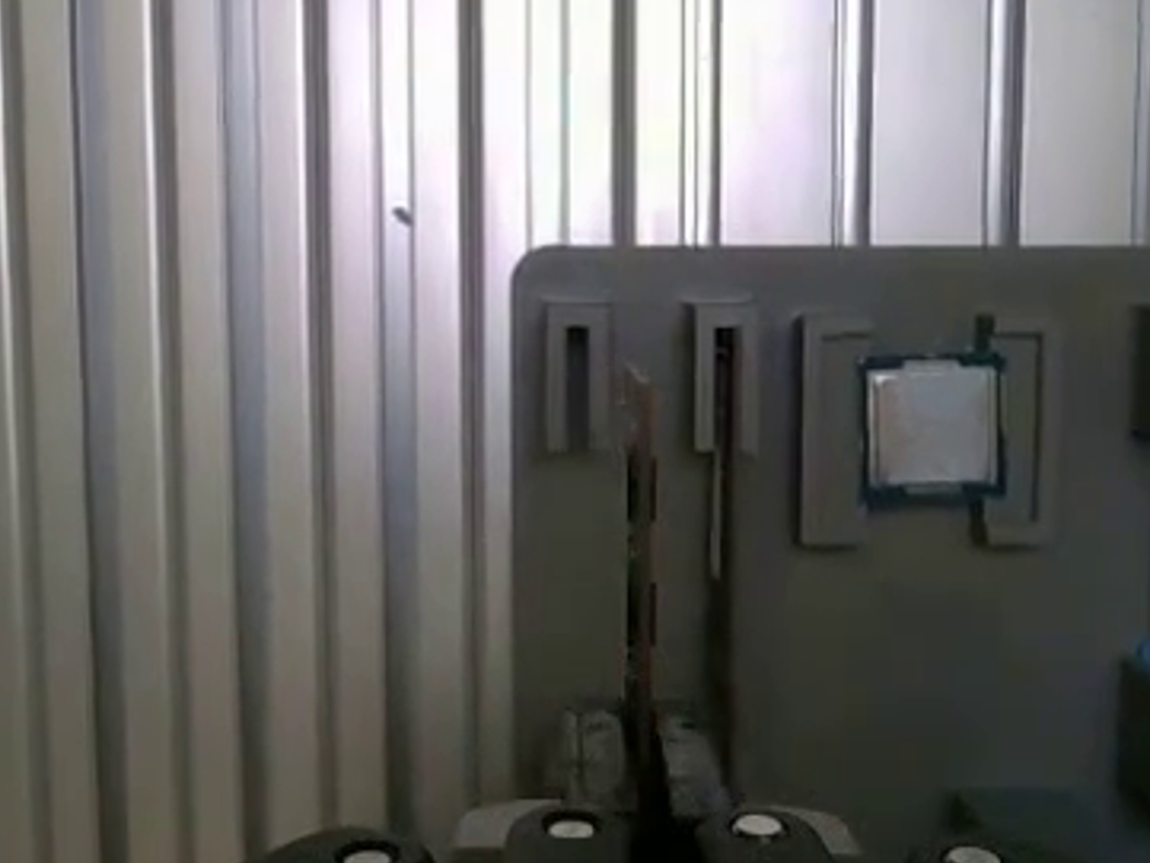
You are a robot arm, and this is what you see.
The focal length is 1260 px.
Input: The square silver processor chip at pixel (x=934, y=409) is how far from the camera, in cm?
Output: It's about 31.0 centimeters away.
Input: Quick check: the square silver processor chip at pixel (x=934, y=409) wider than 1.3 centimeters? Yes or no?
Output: yes
